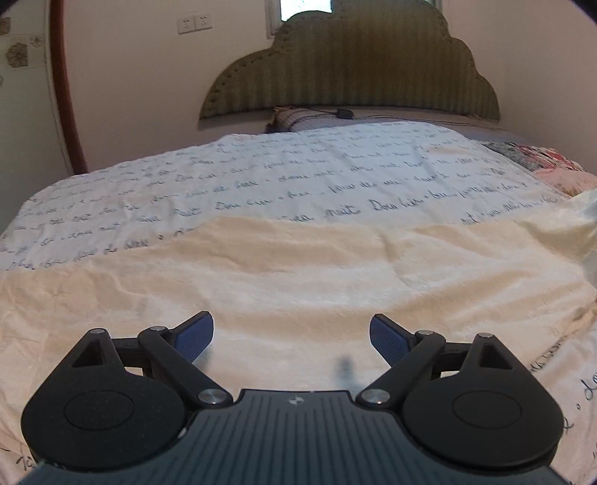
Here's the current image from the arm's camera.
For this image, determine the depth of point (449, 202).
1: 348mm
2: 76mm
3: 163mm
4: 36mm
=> 1
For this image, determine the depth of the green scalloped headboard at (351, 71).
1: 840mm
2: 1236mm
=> 2
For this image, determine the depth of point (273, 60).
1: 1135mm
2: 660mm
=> 1
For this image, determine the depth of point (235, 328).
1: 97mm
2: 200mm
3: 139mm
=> 2
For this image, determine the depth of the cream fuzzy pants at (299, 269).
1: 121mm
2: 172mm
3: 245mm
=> 3
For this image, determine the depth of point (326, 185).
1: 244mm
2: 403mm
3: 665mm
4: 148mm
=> 2
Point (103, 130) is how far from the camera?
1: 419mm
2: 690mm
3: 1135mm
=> 3
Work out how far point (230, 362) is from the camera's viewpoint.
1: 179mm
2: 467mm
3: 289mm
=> 1
